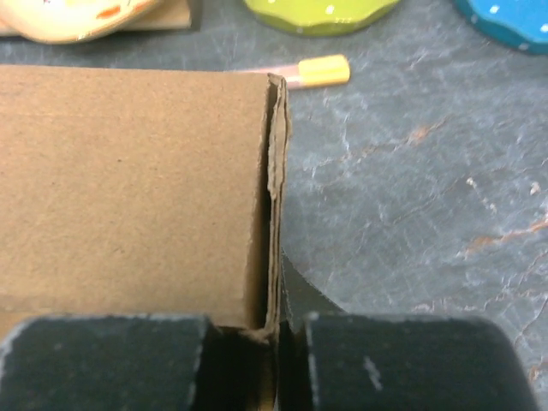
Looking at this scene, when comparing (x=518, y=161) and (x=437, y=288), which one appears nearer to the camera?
(x=437, y=288)

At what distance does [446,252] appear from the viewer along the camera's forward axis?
9.55 inches

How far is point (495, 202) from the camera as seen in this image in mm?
254

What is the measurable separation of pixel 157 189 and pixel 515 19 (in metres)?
0.375

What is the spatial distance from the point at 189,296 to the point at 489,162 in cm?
28.1

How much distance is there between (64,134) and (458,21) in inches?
14.53

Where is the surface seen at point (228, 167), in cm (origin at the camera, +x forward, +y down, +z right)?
(8.5, -1.0, -1.1)

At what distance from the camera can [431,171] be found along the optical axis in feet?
0.875

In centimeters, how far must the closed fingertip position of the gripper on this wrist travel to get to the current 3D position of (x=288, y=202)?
11.8

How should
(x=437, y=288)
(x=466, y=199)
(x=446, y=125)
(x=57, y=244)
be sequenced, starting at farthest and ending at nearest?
(x=446, y=125) > (x=466, y=199) > (x=437, y=288) > (x=57, y=244)

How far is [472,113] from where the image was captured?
0.932ft

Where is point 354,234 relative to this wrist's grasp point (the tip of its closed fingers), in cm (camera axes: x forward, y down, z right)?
(10.3, 0.0, 6.4)

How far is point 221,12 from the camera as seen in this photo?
34.6 centimetres

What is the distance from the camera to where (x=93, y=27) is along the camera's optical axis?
1.000 feet

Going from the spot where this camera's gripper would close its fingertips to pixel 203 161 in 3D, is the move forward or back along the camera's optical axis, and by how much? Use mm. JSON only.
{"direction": "back", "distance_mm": 64}

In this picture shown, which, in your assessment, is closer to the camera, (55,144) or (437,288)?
(55,144)

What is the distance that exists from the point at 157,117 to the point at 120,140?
12mm

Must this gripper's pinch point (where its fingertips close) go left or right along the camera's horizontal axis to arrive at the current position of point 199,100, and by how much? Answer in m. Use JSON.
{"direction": "left", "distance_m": 0.019}

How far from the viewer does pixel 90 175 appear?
0.270ft

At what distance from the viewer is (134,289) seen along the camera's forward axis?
0.068m

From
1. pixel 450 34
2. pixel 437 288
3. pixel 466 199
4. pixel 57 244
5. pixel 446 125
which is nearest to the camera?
pixel 57 244

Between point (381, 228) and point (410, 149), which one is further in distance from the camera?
point (410, 149)

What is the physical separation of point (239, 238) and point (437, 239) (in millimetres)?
215

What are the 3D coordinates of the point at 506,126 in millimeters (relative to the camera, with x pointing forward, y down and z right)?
(278, -67, 196)

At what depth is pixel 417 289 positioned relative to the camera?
9.22 inches

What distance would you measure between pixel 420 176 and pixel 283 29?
19.2 centimetres

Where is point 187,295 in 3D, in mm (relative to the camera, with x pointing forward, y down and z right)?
(68, 18, -17)
